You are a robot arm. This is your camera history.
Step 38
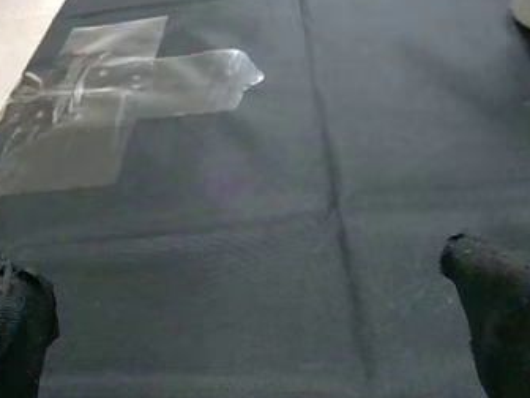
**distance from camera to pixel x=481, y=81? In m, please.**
It's roughly 0.269 metres from the lens.

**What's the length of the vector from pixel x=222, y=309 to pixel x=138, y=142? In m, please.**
0.102 metres

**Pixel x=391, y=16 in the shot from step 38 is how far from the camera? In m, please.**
Approximately 0.327 metres.

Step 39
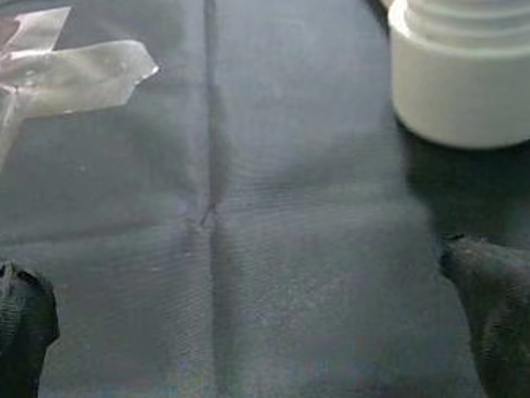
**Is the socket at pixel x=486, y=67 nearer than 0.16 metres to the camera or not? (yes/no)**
no

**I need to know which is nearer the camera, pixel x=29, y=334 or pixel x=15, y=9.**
Pretty sure it's pixel x=29, y=334.

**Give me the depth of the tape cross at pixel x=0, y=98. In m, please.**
Somewhere near 0.281 metres.

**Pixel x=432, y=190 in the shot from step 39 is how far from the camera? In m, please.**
Its depth is about 0.204 metres.

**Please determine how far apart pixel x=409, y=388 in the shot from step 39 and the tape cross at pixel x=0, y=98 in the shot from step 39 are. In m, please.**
They're about 0.219 metres apart.

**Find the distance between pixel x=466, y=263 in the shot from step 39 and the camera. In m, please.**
Approximately 0.101 metres.

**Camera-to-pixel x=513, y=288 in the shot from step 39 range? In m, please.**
Its depth is about 0.086 metres.

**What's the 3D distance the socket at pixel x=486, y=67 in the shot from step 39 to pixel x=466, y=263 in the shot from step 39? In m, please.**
Estimated: 0.112 metres.

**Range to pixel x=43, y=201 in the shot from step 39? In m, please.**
Roughly 0.225 metres.

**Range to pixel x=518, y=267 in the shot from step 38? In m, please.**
Maybe 0.086 metres.

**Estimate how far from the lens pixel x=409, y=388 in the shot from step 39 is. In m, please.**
About 0.155 metres.

